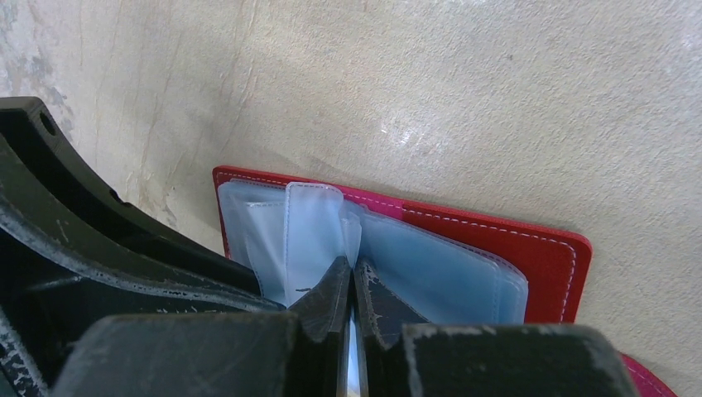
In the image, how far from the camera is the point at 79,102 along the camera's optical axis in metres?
0.222

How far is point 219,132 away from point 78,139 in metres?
0.145

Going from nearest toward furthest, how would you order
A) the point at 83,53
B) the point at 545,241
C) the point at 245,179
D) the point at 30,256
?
the point at 30,256 → the point at 545,241 → the point at 245,179 → the point at 83,53

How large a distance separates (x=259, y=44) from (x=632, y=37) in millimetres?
119

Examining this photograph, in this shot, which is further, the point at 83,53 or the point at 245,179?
the point at 83,53

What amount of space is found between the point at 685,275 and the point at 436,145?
0.077 m

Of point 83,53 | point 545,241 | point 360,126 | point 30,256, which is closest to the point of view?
point 30,256

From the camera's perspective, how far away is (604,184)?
0.099 metres

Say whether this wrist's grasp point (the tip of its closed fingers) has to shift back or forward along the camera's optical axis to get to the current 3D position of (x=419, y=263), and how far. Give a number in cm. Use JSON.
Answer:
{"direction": "back", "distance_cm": 2.1}

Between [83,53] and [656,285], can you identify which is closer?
[656,285]

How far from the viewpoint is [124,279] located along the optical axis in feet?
0.329

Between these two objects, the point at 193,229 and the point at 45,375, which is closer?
the point at 45,375

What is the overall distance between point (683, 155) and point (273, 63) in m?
0.132

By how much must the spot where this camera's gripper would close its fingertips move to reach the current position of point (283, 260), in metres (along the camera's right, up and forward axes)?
(-0.028, 0.003, -0.002)

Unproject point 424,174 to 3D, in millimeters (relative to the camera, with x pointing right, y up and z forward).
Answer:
(23, 10, 125)

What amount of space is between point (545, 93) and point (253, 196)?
116 mm

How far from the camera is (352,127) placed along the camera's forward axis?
0.132 m

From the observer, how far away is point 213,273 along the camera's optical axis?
0.143m

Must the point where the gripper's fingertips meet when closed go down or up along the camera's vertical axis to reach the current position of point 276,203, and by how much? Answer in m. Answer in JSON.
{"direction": "up", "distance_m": 0.026}

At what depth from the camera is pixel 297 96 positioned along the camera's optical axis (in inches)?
5.47

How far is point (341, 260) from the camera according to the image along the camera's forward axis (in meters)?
0.131

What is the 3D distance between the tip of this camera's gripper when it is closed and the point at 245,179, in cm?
6.4

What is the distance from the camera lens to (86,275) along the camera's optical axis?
9.4cm

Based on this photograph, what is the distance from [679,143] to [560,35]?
1.56 inches

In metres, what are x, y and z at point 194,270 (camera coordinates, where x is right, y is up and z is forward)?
(-0.062, -0.025, 0.137)

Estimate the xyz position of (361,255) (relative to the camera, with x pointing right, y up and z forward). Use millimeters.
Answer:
(1, -20, 137)

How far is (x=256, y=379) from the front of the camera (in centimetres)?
3.0
